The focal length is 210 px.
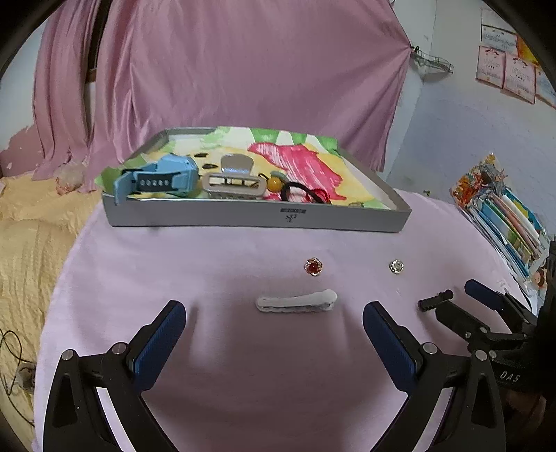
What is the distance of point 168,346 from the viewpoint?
8.2cm

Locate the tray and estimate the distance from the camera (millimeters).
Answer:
(257,217), 188 millimeters

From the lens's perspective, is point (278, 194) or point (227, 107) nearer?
point (278, 194)

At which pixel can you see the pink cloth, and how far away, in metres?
(209, 264), 0.158 metres

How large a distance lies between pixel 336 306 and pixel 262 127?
93.8cm

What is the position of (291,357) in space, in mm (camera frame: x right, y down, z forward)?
(10, 71, 118)

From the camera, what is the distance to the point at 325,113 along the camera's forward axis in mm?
891

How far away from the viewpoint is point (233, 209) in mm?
176

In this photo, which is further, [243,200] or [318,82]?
[318,82]

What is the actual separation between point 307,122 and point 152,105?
0.713 meters

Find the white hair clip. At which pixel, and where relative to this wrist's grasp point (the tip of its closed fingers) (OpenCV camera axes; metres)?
[296, 301], offset (0.015, 0.007, 0.015)

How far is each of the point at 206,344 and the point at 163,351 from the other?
4.0 centimetres

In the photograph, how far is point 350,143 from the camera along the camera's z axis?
3.318 feet

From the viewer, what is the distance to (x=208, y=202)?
16.6 centimetres

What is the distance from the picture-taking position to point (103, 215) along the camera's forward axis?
0.557ft

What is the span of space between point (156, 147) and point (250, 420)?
1.201 ft

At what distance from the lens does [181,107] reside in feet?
2.302

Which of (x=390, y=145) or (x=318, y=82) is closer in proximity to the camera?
(x=318, y=82)

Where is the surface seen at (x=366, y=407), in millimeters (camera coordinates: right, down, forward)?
(57, 104, 96)

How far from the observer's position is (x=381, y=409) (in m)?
0.094
